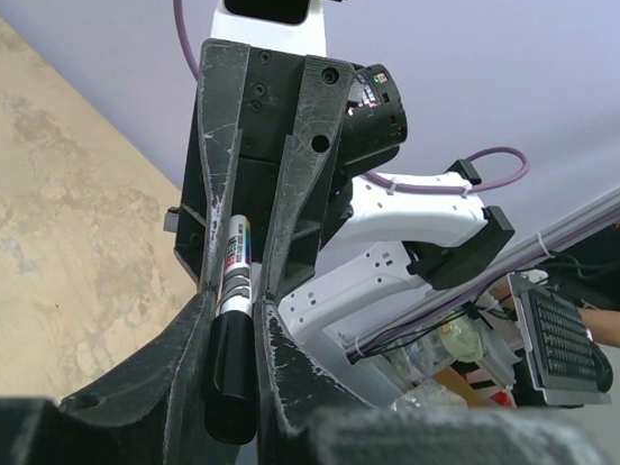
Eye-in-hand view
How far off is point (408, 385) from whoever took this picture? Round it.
Point (408, 385) sits about 1.08 m away.

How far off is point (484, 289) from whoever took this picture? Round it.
Point (484, 289) sits about 0.87 m away.

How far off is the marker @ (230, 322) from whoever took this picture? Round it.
The marker @ (230, 322) sits about 0.13 m away.

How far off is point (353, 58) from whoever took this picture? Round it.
Point (353, 58) sits about 0.75 m away.

